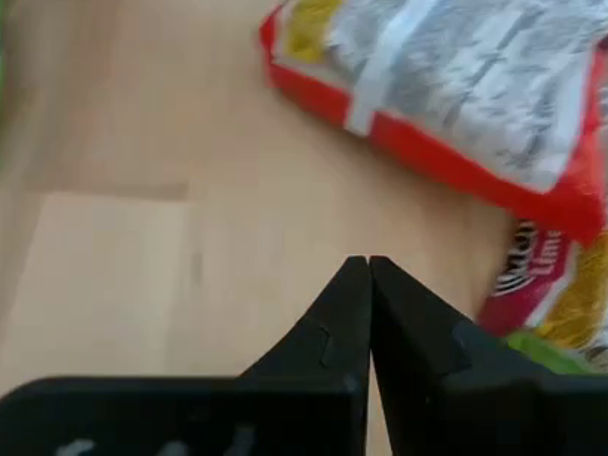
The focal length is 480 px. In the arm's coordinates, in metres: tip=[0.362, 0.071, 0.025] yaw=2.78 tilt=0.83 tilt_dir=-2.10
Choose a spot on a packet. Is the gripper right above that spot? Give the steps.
Packet: at (430, 46)
Going straight down, the gripper lands at: (340, 309)
Gap right in the picture ≈ 0.019 m
Gap up in the picture ≈ 0.068 m
Picture right, in the arm's axes = (cos(yaw), sin(yaw)) = (cos(2.78), sin(2.78)) = (-0.935, 0.354)
Picture up, in the arm's axes = (-sin(yaw), cos(yaw)) = (-0.354, -0.935)
Move = gap right * picture right + gap up * picture up = 0.019 * (-0.935, 0.354) + 0.068 * (-0.354, -0.935) = (-0.042, -0.057) m
Goal = tip + move = (0.362, 0.071) + (-0.042, -0.057) = (0.320, 0.014) m
Distance to move = sqrt((-0.042)^2 + (-0.057)^2) = 0.071 m
Lined up (within 0.02 m)? 0.071 >= 0.02, so no
